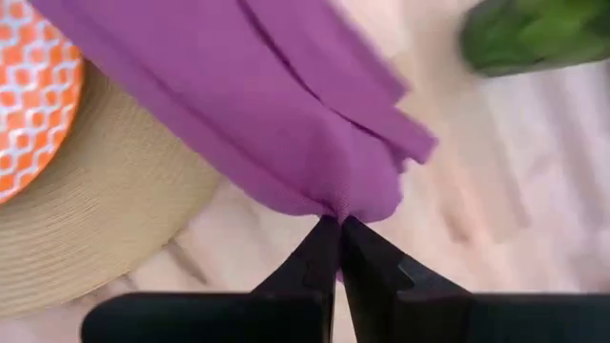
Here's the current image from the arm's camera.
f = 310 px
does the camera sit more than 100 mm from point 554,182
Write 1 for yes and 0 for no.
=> 1
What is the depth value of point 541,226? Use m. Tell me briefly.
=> Point 541,226 is at a depth of 0.296 m.
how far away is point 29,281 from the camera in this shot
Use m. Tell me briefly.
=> The z-distance from the camera to point 29,281 is 0.214 m.
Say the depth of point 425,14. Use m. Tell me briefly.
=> Point 425,14 is at a depth of 0.255 m.
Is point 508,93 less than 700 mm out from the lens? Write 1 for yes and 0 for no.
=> 1
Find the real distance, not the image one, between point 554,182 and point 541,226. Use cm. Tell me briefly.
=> The distance separating point 554,182 and point 541,226 is roughly 4.4 cm.
